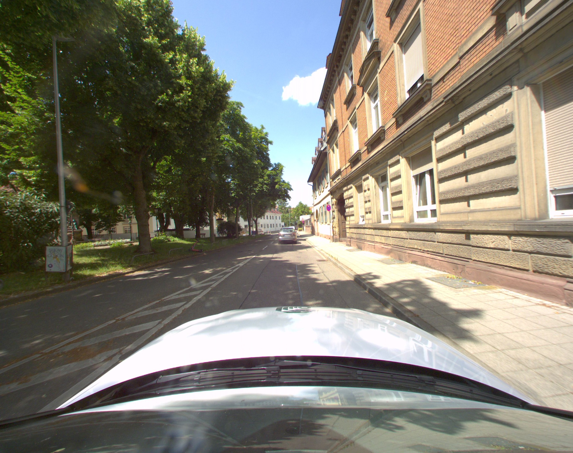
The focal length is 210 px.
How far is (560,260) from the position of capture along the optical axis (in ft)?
10.4

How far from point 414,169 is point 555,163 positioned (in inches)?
148

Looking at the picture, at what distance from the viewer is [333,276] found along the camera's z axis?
6629mm

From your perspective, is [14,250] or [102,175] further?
[102,175]

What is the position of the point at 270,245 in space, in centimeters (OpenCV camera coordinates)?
(-177, 180, 1903)

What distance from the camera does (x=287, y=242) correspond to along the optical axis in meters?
19.1

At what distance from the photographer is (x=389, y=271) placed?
620 centimetres

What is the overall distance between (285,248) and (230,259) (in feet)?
18.4

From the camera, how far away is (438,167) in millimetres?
5638

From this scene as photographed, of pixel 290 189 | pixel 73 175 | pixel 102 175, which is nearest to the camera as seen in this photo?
pixel 73 175

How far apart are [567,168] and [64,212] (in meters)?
15.1

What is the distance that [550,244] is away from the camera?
129 inches

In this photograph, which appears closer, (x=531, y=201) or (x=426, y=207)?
(x=531, y=201)

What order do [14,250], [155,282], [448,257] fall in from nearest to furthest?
[448,257]
[155,282]
[14,250]

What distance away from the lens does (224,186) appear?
85.4ft

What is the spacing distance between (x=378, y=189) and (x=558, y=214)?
20.4 feet

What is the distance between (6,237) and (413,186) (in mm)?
14805

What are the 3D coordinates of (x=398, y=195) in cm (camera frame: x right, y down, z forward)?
(388, -106, 774)

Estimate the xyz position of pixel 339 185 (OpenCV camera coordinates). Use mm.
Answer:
(3397, -2729, 15007)

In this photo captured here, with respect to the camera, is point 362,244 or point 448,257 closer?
point 448,257

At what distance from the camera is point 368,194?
10.4m

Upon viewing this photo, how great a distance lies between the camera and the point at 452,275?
5.24 meters

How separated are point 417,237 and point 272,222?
229ft
